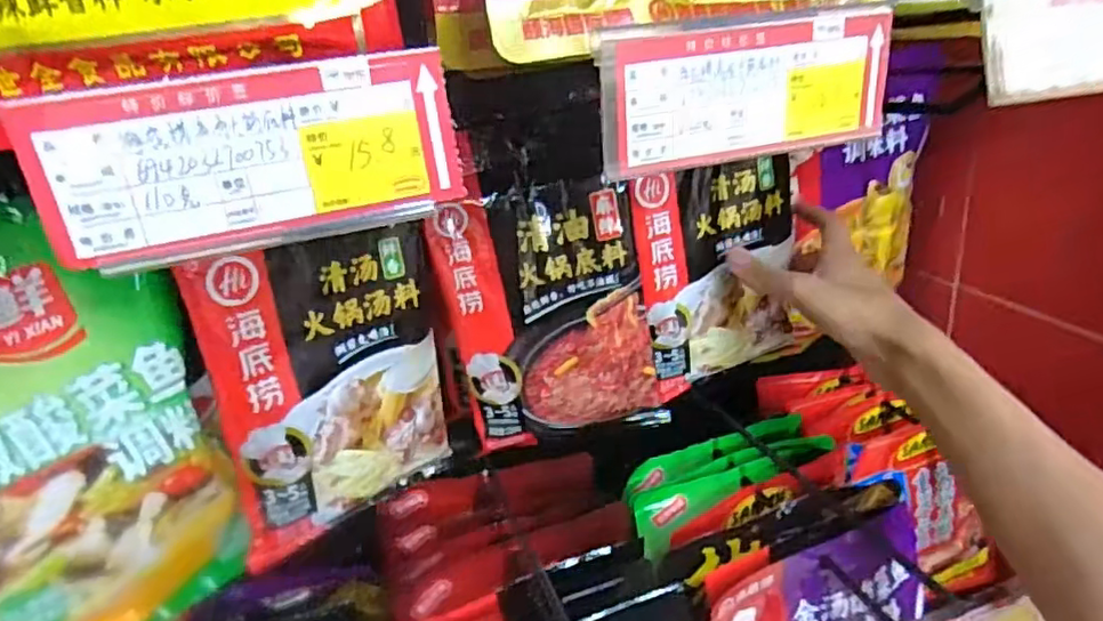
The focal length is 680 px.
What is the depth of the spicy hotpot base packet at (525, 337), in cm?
47.7
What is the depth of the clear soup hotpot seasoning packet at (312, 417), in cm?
41.7
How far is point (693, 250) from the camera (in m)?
0.512
